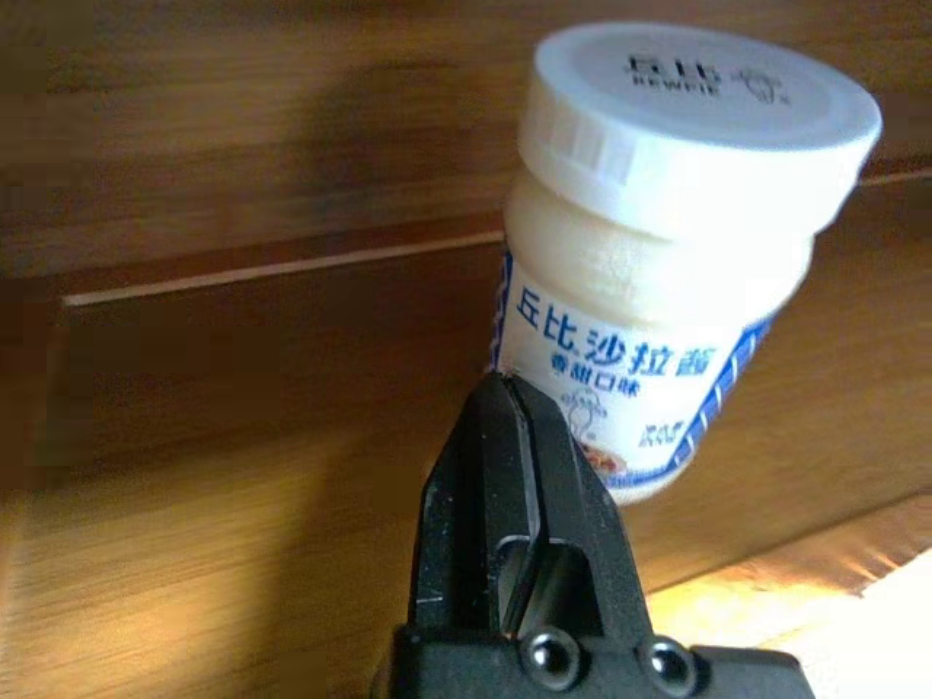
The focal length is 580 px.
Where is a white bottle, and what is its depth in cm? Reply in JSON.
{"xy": [690, 156], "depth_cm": 7.4}
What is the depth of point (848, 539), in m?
0.141
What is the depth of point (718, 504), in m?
0.145
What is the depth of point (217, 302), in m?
0.188
